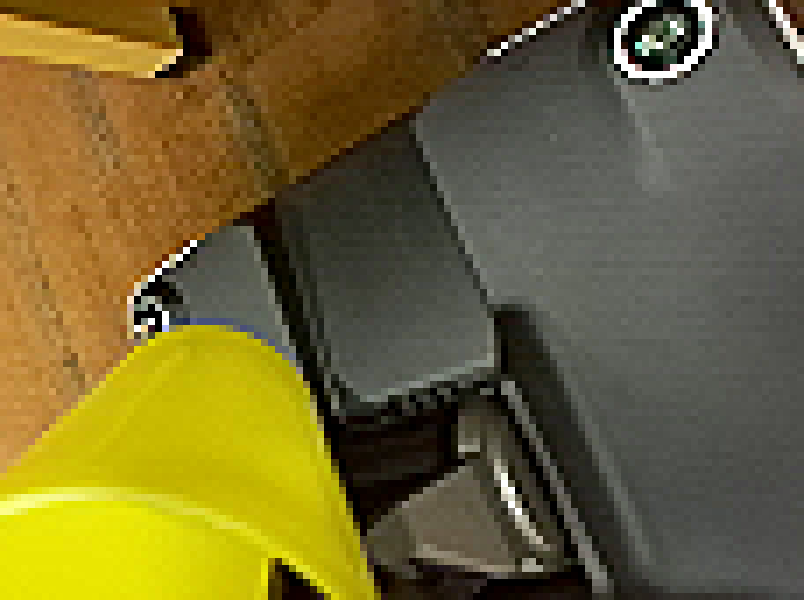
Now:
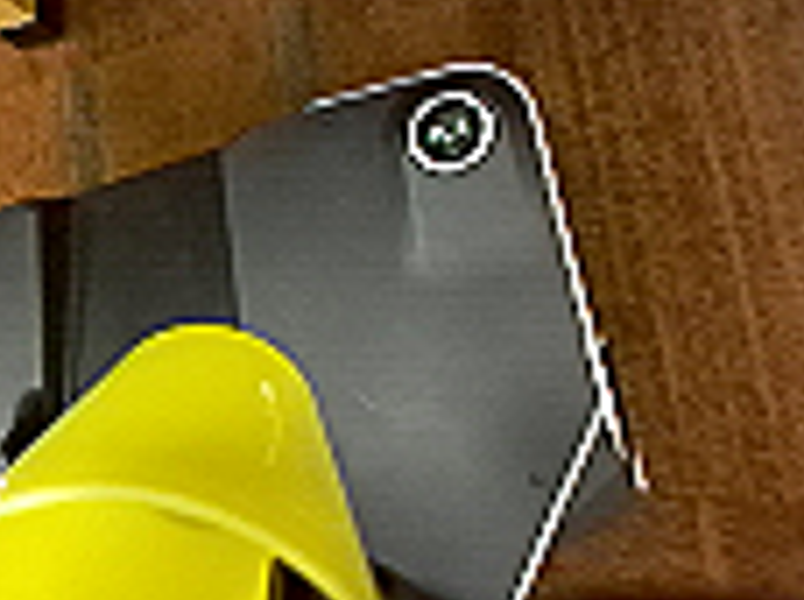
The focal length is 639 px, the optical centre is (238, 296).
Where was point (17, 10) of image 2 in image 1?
[166, 52]
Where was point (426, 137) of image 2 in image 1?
[635, 50]
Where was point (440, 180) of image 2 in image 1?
[663, 87]
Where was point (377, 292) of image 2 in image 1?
[619, 218]
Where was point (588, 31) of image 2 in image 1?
out of view
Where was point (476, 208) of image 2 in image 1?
[713, 105]
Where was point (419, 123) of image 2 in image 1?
[624, 37]
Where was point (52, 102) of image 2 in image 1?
[219, 118]
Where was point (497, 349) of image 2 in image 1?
[776, 243]
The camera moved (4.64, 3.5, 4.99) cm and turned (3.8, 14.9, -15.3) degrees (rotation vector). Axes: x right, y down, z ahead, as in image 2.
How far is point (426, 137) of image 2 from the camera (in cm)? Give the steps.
Match in image 1: (635, 50)
Lens distortion: small
Corrected for the turn = (635, 50) rotated by (-3.8, -14.9, 15.3) degrees = (467, 200)
Disparity in y = 200 - 137 = 63 px
Pixels from centre = 200 - 296 = -96 px
Depth = (focal length × move down - pixels from centre × move ahead) / disparity = (639 × 3.5 - (-96) × 4.99) / 63 = (2236.5 - (-479.04)) / 63 = 2715.54 / 63 = 43.1 cm
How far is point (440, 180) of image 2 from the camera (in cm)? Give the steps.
Match in image 1: (663, 87)
Lens distortion: small
Corrected for the turn = (663, 87) rotated by (-3.8, -14.9, 15.3) degrees = (480, 238)
Disparity in y = 238 - 180 = 58 px
Pixels from centre = 238 - 296 = -58 px
Depth = (focal length × move down - pixels from centre × move ahead) / disparity = (639 × 3.5 - (-58) × 4.99) / 58 = (2236.5 - (-289.42)) / 58 = 2525.92 / 58 = 43.6 cm
